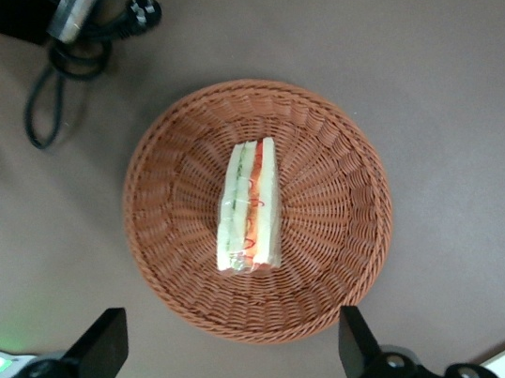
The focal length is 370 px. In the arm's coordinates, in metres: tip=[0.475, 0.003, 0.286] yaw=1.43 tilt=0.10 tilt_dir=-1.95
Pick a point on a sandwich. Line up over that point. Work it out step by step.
Sandwich: pixel (250, 206)
Going straight down, the gripper lands at: (290, 205)
Error right in the image ≈ -0.034 m
Error up in the image ≈ 0.011 m
Image right, in the arm's axes = (cos(yaw), sin(yaw)) = (cos(1.43), sin(1.43)) = (0.140, 0.990)
Image up, in the arm's axes = (-sin(yaw), cos(yaw)) = (-0.990, 0.140)
Move = error right × image right + error up × image up = -0.034 × (0.140, 0.990) + 0.011 × (-0.990, 0.140) = (-0.016, -0.032) m
New position = tip + move = (0.475, 0.003) + (-0.016, -0.032) = (0.459, -0.029) m
Length of the move = √((-0.016)² + (-0.032)²) = 0.036 m
Already lined up (within 0.02 m)? 0.036 ≥ 0.02, so no
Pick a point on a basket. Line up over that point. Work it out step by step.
Basket: pixel (344, 242)
Going straight down, the gripper lands at: (290, 205)
Error right in the image ≈ 0.063 m
Error up in the image ≈ -0.046 m
Image right, in the arm's axes = (cos(yaw), sin(yaw)) = (cos(1.43), sin(1.43)) = (0.140, 0.990)
Image up, in the arm's axes = (-sin(yaw), cos(yaw)) = (-0.990, 0.140)
Move = error right × image right + error up × image up = 0.063 × (0.140, 0.990) + (-0.046) × (-0.990, 0.140) = (0.054, 0.056) m
New position = tip + move = (0.475, 0.003) + (0.054, 0.056) = (0.529, 0.059) m
Length of the move = √(0.054² + 0.056²) = 0.078 m
Already lined up (within 0.02 m)? 0.078 ≥ 0.02, so no
